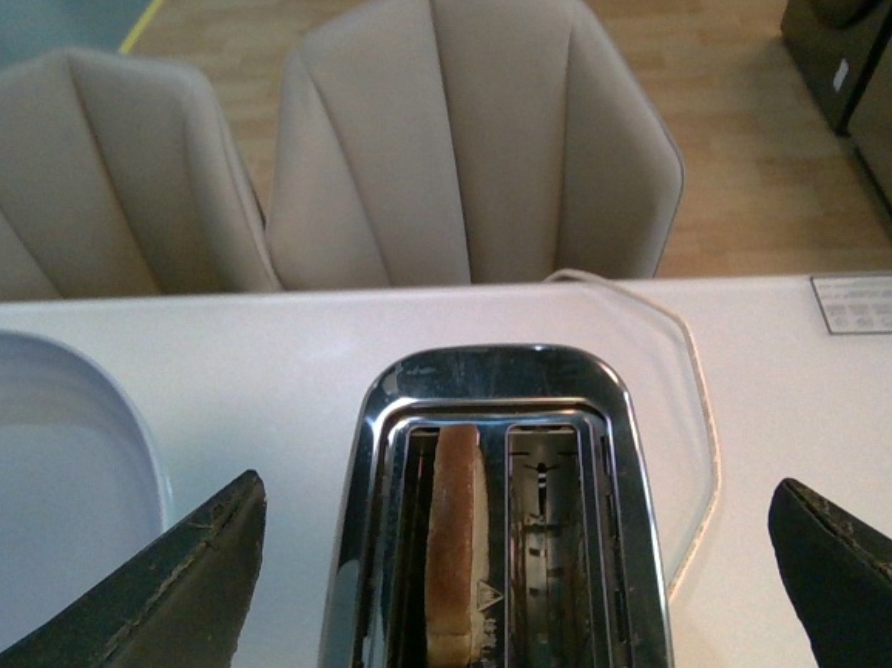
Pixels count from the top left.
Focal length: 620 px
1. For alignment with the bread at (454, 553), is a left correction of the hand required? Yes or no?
Yes.
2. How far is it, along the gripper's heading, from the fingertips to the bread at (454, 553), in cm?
10.6 cm forward.
